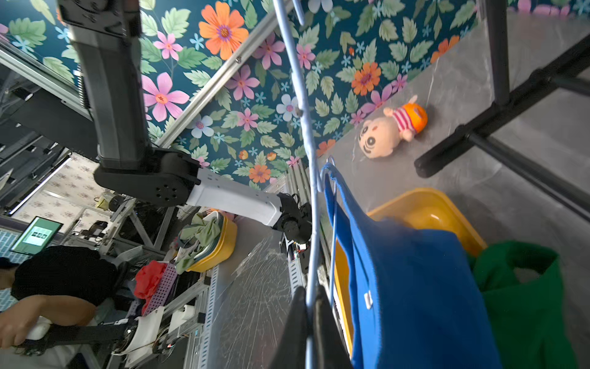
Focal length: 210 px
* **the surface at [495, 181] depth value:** 0.38 m.
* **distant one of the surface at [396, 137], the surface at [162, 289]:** The surface at [162, 289].
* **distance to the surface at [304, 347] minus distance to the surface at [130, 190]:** -0.28 m.
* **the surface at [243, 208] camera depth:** 0.46 m.
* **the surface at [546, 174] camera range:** 0.34 m.
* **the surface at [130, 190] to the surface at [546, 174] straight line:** 0.69 m.
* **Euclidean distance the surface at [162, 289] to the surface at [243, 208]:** 1.23 m.
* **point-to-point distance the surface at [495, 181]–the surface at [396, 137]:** 0.21 m.
